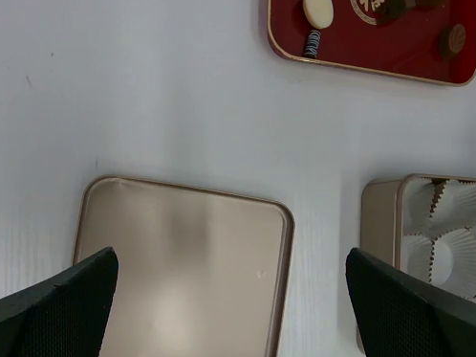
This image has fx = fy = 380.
If the red tray near (401, 47) gets towed away from the middle of the image, which side goes last, right or left? left
Which vertical edge of the picture, right or left, is furthest from the red tray near (401, 47)? left
